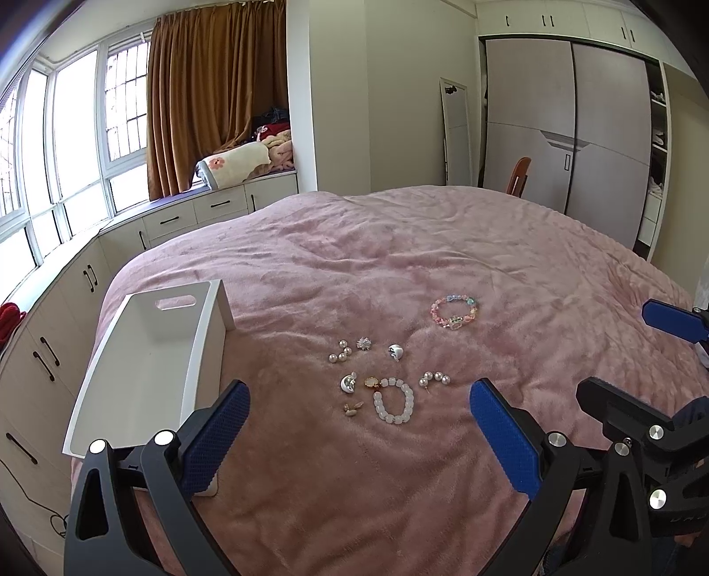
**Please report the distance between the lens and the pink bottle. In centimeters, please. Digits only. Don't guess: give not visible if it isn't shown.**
not visible

**wooden chair visible?**
yes

**Is the spot at (x=476, y=95) out past 370 cm from the camera?**
no

**Point to the empty white box, then give the depth in centimeters. Don't guess: give not visible if it isn't shown.**
(x=146, y=363), 35.0 cm

